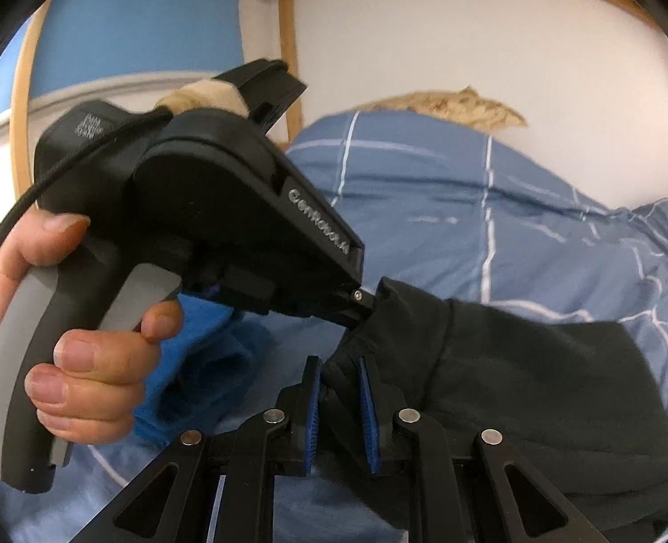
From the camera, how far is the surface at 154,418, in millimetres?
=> About 128 millimetres
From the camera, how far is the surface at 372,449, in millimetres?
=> About 63 millimetres
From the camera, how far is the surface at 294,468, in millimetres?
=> About 59 millimetres
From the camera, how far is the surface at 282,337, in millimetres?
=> About 265 millimetres
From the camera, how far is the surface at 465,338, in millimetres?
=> About 137 millimetres
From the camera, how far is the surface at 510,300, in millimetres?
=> About 238 millimetres
